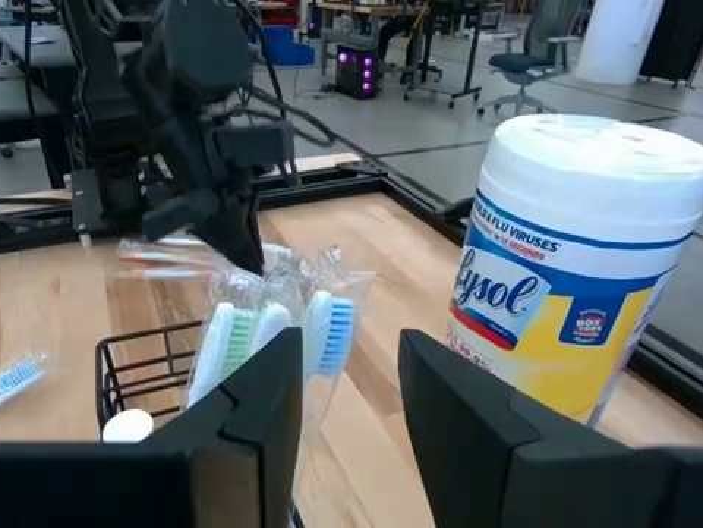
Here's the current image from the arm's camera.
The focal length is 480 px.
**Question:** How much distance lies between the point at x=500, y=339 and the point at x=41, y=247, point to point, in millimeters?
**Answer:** ~519mm

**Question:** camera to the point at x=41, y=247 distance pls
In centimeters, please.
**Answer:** Roughly 53cm from the viewpoint.

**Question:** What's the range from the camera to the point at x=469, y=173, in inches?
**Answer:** Maybe 130in.

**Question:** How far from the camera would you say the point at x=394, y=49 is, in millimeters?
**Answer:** Depth: 5251mm.

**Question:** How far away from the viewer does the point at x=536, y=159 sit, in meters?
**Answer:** It's roughly 0.24m from the lens.

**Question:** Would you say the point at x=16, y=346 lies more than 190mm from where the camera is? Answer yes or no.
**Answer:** Yes.

